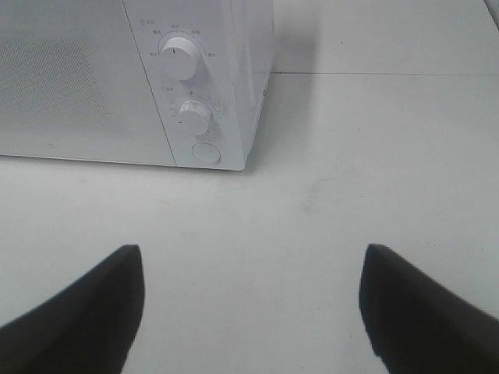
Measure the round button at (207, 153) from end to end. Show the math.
Real size ≈ 3.5 cm
Endpoints: (192, 153), (219, 153)
Size in the image = 219 - 192 = 27 px
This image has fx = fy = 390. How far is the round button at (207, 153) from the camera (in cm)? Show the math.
Depth = focal length × real size / size in the image = 390 × 3.5 / 27 = 50.6 cm
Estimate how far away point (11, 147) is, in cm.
55.1
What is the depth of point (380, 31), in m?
0.733
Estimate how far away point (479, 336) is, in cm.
7.3
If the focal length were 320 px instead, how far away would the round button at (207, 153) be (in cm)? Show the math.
Depth = focal length × real size / size in the image = 320 × 3.5 / 27 = 41.5 cm
